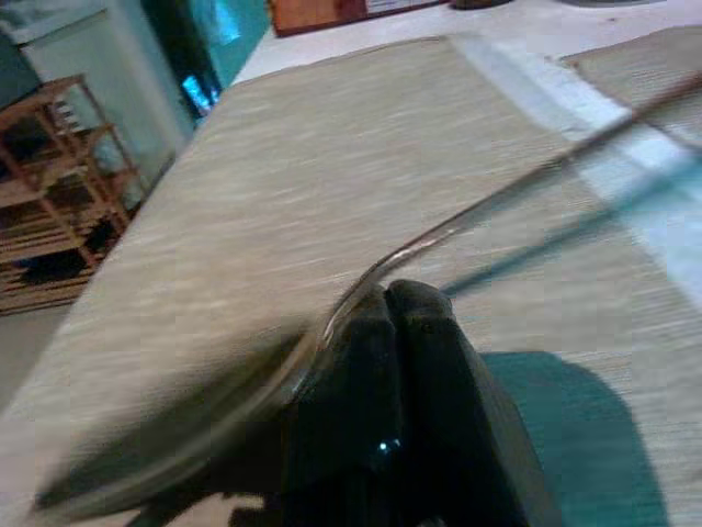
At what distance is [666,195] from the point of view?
0.129 meters

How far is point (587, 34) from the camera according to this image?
253mm

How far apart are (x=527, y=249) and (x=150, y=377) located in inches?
4.30

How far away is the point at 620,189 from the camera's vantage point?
0.136 m

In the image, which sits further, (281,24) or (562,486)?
(281,24)

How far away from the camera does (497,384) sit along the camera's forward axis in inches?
3.02

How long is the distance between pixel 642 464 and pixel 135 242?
178 mm

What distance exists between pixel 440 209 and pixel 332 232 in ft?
0.121

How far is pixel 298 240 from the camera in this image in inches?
6.01

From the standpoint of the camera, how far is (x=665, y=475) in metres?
0.075

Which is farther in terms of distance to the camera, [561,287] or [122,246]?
[122,246]

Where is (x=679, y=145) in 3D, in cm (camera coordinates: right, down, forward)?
(10.9, -3.8, 14.7)

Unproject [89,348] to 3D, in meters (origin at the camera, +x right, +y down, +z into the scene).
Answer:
(-0.081, 0.027, 0.135)

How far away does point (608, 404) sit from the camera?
0.283ft

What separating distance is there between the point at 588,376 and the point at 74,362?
138mm

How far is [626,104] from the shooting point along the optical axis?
177mm

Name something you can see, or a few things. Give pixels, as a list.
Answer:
- clear glass dish [495,202]

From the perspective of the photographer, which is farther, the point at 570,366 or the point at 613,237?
the point at 613,237
